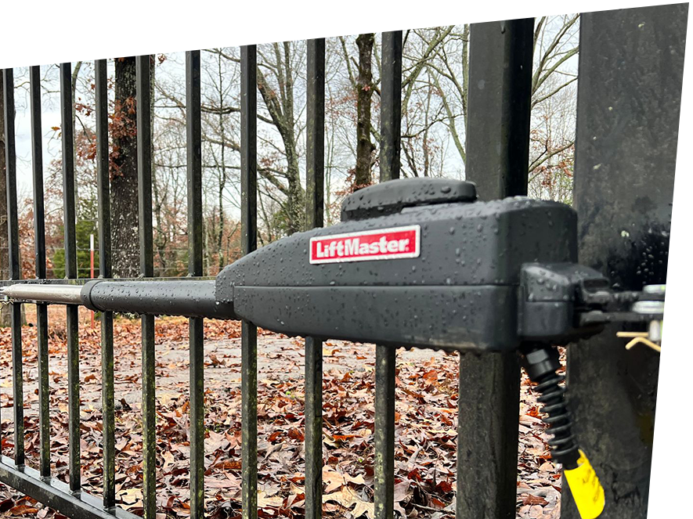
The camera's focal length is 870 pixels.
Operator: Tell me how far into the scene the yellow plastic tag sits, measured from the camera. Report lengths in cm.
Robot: 96.1 cm
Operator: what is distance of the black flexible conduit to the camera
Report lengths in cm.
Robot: 91.8 cm
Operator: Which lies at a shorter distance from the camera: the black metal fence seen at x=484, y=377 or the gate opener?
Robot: the gate opener
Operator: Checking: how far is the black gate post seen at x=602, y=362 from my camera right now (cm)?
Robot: 99.1 cm
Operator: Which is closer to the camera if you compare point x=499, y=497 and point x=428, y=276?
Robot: point x=428, y=276
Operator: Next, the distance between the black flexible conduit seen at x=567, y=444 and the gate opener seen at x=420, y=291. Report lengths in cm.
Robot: 22.3 cm
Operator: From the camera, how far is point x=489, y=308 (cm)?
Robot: 89.6 cm
